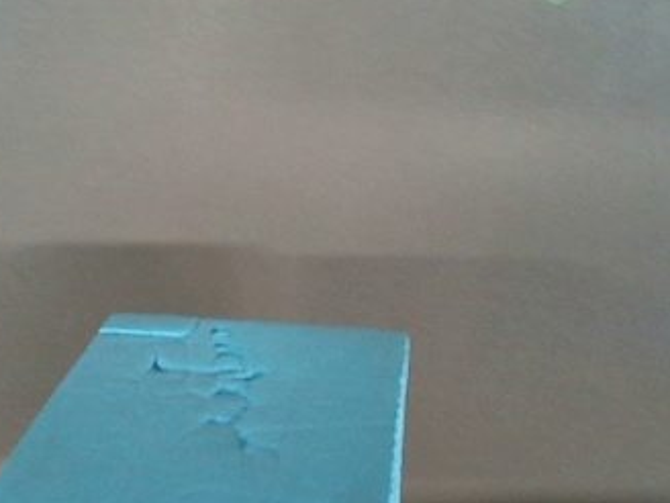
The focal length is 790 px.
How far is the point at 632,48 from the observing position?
8.24 inches

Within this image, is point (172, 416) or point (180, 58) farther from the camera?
point (180, 58)

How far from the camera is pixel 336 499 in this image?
0.378 ft

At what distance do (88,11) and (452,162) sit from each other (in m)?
0.101

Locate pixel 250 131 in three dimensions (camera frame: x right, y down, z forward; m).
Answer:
(-0.022, -0.031, 0.208)

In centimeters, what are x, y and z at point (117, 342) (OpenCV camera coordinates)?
(-4.2, 1.7, 14.8)

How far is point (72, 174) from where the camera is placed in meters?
0.207

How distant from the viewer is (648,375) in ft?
0.796

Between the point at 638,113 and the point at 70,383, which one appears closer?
the point at 70,383

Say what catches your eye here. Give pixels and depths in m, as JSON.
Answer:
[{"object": "light blue block", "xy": [205, 465], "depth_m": 0.120}]

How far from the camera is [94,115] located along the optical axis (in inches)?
7.98

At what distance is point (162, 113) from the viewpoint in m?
0.204

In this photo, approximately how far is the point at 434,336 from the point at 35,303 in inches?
4.52

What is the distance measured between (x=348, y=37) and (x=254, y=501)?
12.7 cm

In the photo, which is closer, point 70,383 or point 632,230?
point 70,383

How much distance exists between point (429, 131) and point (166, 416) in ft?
0.374

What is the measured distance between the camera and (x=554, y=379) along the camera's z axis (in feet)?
0.790

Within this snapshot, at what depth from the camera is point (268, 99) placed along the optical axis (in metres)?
0.205
